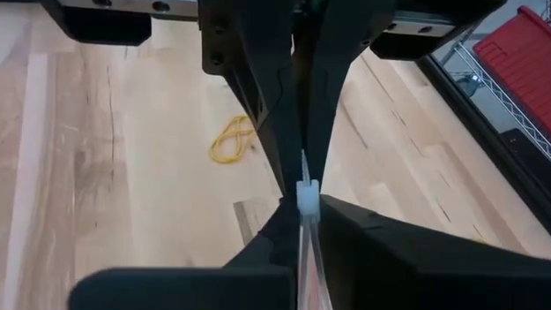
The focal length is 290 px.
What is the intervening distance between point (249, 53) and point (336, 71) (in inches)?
1.35

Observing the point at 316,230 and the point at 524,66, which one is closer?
the point at 316,230

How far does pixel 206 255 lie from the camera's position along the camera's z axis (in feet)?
0.812

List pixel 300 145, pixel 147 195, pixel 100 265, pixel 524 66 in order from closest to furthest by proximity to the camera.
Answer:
pixel 300 145 → pixel 100 265 → pixel 147 195 → pixel 524 66

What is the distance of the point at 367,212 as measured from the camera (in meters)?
0.078

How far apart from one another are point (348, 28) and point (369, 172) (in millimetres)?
253

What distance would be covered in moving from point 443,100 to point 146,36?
1.450 ft

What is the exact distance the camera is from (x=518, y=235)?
331 mm

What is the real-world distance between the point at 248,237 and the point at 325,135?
0.180 meters

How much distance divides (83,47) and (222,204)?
0.263 meters

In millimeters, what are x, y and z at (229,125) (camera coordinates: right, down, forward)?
(-52, -33, 327)

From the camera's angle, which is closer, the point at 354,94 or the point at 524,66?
the point at 354,94

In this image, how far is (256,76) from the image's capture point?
0.337 feet

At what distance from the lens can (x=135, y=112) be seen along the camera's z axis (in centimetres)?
31.0

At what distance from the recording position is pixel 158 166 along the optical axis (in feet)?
0.927

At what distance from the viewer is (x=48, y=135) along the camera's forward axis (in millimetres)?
275

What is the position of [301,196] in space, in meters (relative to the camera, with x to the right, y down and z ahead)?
(0.009, 0.015, 0.100)

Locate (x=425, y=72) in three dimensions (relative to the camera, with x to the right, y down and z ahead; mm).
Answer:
(245, -134, 464)

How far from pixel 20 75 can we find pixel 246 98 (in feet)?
1.047

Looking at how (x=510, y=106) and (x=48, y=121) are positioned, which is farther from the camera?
(x=510, y=106)

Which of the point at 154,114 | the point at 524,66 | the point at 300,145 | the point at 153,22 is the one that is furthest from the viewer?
the point at 524,66

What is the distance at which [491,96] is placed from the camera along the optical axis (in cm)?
114.2

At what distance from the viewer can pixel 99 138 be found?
0.285 meters
